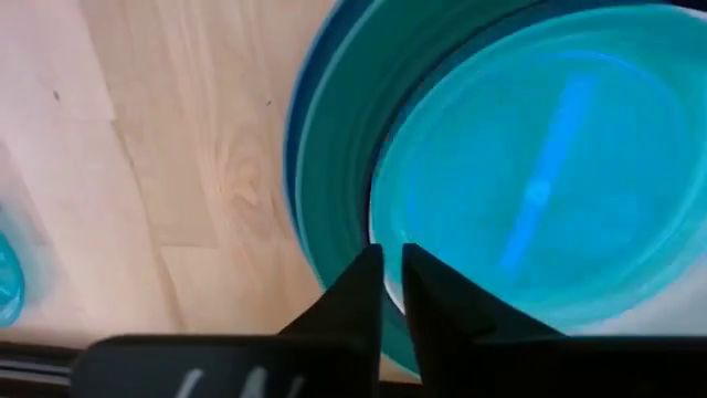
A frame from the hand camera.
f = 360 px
Prompt: Compared with the jaws, is the small translucent cyan plastic plate at pixel x=540, y=189 on the left or the right?
a) left
b) right
Response: b

Prompt: Advance the TCP 9 cm along its approach direction: would it remain short of the small translucent cyan plastic plate at pixel x=540, y=189?
a) Yes
b) No
Response: b

